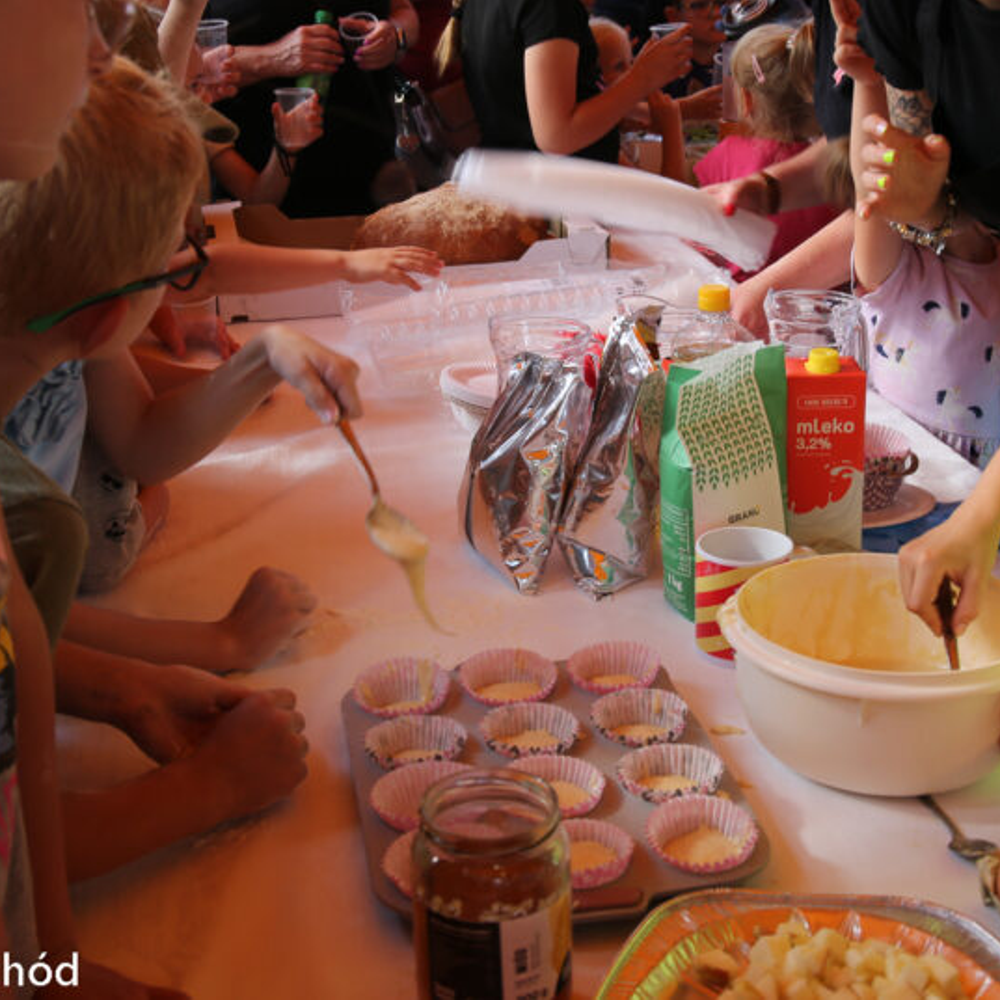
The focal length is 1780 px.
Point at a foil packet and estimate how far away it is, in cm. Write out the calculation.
Position in the image: (619, 464)
Edges: (604, 594), (637, 308)
Size in the image = √((637 - 604)² + (594 - 308)²) = 288 px
Physical size ≈ 25.2 cm
Depth = focal length × physical size / size in the image = 1780 × 25.2 / 288 = 155.8 cm
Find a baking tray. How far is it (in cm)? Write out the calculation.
Position in the image: (611, 807)
Edges: (349, 760), (768, 848)
Size in the image = √((768 - 349)² + (848 - 760)²) = 428 px
Physical size ≈ 28.8 cm
Depth = focal length × physical size / size in the image = 1780 × 28.8 / 428 = 119.8 cm
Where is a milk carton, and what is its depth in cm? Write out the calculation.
Position in the image: (825, 449)
Edges: (825, 349), (825, 550)
Size in the image = 550 - 349 = 201 px
Physical size ≈ 17.5 cm
Depth = focal length × physical size / size in the image = 1780 × 17.5 / 201 = 155.0 cm
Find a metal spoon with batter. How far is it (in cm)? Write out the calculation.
Position in the image: (393, 533)
Edges: (339, 419), (442, 632)
Size in the image = √((442 - 339)² + (632 - 419)²) = 237 px
Physical size ≈ 18.4 cm
Depth = focal length × physical size / size in the image = 1780 × 18.4 / 237 = 138.2 cm
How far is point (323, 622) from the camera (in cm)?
152.0
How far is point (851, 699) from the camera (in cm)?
120.4
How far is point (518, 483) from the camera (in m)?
1.576
